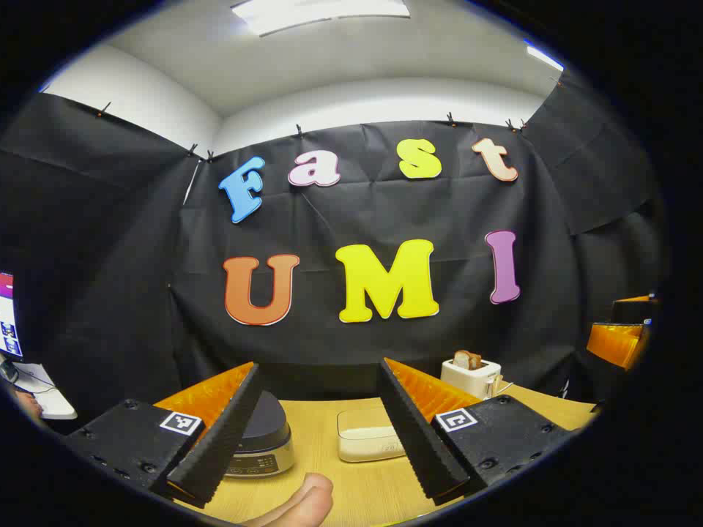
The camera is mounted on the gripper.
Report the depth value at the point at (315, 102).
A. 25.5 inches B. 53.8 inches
B
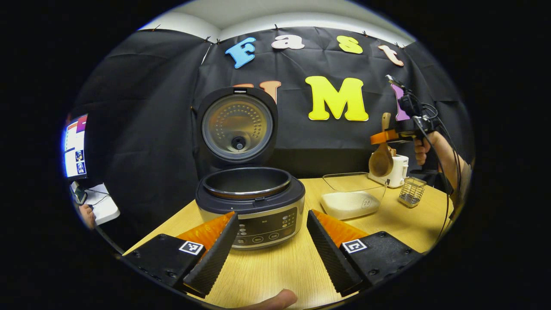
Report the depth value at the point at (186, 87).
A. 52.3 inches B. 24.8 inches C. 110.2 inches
B
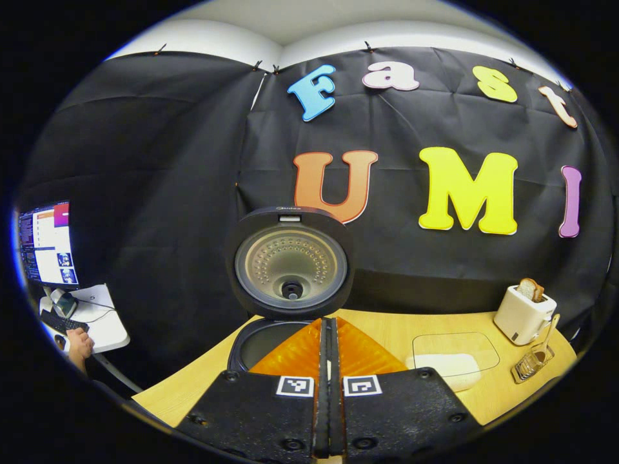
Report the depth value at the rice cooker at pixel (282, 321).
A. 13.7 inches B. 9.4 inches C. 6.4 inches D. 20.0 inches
A
